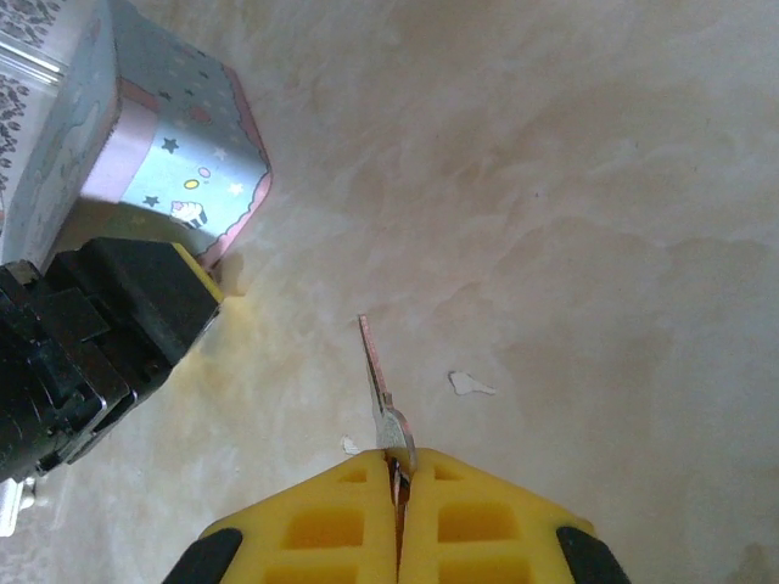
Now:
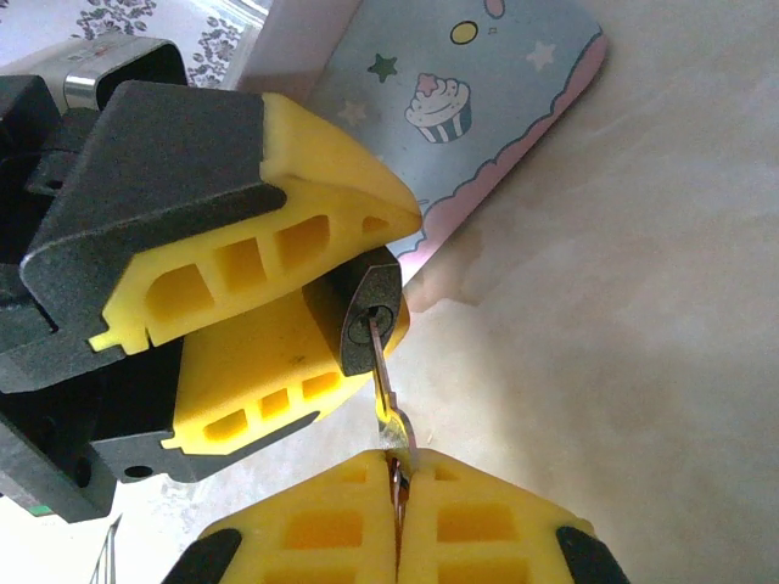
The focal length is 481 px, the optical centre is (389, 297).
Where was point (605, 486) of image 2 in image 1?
[300, 360]
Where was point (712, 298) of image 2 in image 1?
[326, 271]
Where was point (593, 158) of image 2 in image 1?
[286, 210]
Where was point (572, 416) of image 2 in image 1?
[287, 336]
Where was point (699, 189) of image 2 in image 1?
[321, 224]
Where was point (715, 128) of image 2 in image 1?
[324, 196]
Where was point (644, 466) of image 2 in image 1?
[311, 346]
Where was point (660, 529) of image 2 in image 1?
[317, 368]
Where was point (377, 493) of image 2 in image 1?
on the gripper
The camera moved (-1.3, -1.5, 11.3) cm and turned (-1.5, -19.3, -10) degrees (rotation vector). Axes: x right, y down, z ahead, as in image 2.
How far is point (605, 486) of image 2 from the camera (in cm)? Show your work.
In image 1: (300, 360)
Lens distortion: small
Without the rotation = (300, 360) rotated by (1.5, 19.3, 10) degrees = (454, 345)
Shift in x = 454 - 605 = -151 px
Pixels from centre = 454 - 389 = 65 px
Depth = (focal length · move right - pixels from centre · move ahead) / shift = (481 · (-1.3) - 65 · 11.3) / (-151) = (-625.3 - 734.5) / (-151) = -1359.8 / (-151) = 9.0 cm
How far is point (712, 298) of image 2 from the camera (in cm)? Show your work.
In image 1: (326, 271)
Lens distortion: small
Without the rotation = (326, 271) rotated by (1.5, 19.3, 10) degrees = (496, 261)
Shift in x = 496 - 712 = -216 px
Pixels from centre = 496 - 389 = 107 px
Depth = (focal length · move right - pixels from centre · move ahead) / shift = (481 · (-1.3) - 107 · 11.3) / (-216) = (-625.3 - 1209.1) / (-216) = -1834.4 / (-216) = 8.5 cm
